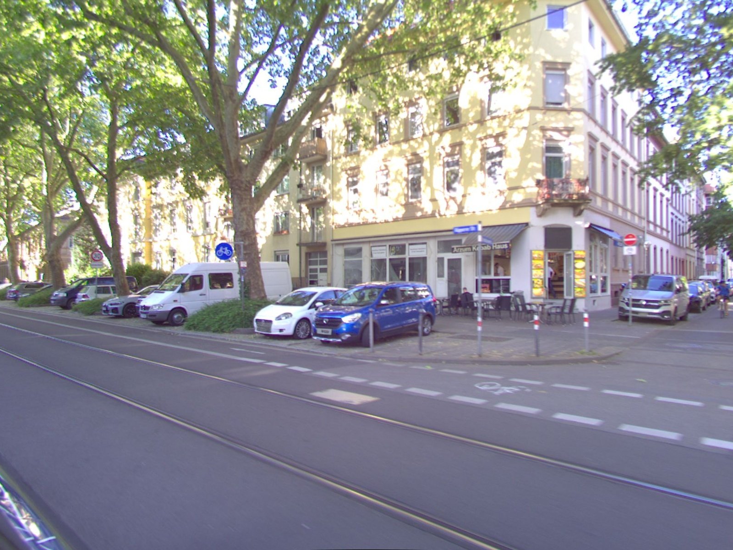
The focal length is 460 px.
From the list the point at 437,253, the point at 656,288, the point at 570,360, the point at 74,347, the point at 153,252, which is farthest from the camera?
the point at 153,252

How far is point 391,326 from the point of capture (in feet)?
41.4

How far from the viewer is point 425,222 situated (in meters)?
24.8

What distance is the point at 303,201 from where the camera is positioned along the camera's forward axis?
1222 inches

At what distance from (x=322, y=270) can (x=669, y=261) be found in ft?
101

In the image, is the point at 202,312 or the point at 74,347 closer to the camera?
the point at 74,347

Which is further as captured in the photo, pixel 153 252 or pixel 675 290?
pixel 153 252

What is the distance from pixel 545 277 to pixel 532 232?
2.15m

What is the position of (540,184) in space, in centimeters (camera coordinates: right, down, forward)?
(792, -402, 2066)

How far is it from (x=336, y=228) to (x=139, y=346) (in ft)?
60.0

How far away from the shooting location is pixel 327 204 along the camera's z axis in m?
30.1

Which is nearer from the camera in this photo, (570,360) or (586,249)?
(570,360)

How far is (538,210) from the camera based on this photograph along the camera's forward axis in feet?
68.4

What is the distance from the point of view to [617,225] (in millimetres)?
25951

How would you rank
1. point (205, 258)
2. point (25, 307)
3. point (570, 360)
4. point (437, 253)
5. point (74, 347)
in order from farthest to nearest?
point (205, 258), point (25, 307), point (437, 253), point (74, 347), point (570, 360)

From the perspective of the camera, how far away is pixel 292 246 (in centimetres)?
3242

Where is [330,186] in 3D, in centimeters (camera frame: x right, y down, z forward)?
(-239, -565, 3001)

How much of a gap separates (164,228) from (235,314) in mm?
34154

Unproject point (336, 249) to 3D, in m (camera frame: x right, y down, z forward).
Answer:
(-1.97, -1.62, 29.51)

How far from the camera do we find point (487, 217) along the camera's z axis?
22.5 m

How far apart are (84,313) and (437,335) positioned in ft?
62.0

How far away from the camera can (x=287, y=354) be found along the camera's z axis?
1197 centimetres

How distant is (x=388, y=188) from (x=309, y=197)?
704 centimetres
